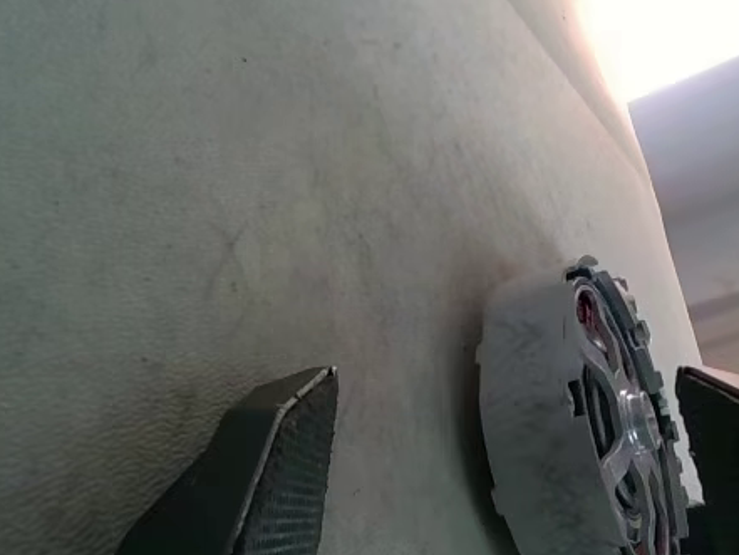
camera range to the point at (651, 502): 16.2 cm
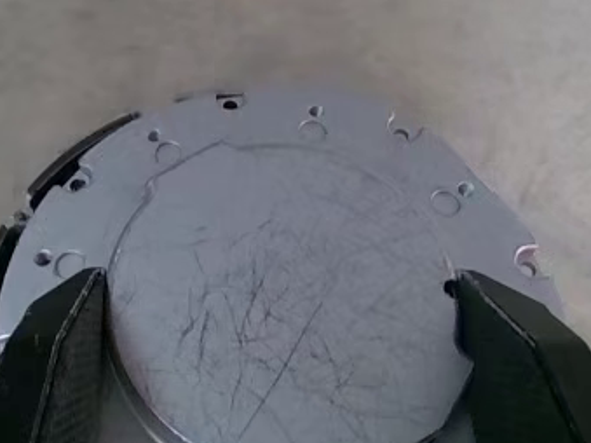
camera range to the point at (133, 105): 17.5 cm
